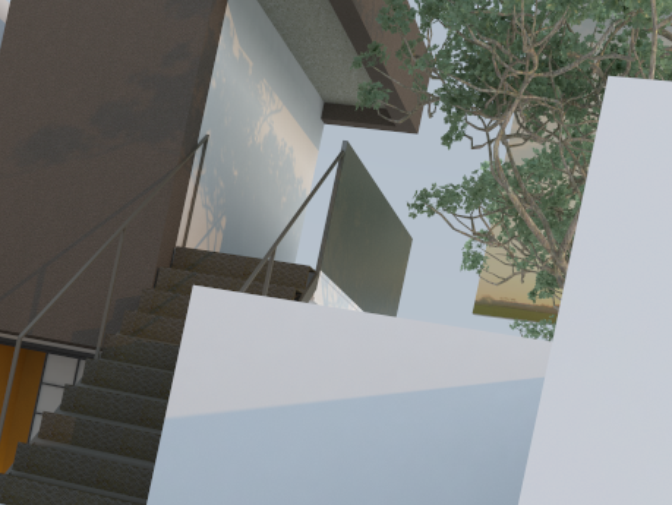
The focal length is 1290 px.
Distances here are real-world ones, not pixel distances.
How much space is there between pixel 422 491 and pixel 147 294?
11.2ft

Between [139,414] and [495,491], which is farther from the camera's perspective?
[139,414]

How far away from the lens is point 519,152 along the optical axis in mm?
22403

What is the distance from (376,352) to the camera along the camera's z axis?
726cm

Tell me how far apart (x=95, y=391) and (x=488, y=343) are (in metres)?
2.85

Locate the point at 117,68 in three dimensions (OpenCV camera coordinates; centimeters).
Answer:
(-173, -145, 1045)

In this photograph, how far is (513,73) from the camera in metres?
9.17

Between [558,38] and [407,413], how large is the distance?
3346mm

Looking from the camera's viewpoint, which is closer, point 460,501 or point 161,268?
point 460,501

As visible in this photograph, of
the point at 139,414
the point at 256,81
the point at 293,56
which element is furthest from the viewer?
the point at 293,56

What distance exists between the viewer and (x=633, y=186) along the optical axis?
3090 millimetres

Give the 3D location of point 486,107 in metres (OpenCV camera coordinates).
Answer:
(1.04, -0.99, 9.55)

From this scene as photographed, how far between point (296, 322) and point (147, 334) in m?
2.29

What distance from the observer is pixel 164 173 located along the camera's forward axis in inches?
400

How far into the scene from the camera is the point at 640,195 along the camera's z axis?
3.08 meters

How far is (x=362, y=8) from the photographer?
10.9 m

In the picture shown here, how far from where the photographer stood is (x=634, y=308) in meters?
3.02

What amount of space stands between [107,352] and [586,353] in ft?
21.4

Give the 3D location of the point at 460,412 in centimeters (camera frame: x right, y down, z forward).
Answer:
(68, 86, 709)

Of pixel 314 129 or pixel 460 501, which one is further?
pixel 314 129

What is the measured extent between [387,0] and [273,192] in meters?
2.69

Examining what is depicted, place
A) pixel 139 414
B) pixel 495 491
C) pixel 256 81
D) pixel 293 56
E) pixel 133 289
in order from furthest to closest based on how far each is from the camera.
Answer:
pixel 293 56 → pixel 256 81 → pixel 133 289 → pixel 139 414 → pixel 495 491

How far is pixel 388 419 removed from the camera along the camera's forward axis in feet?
23.5
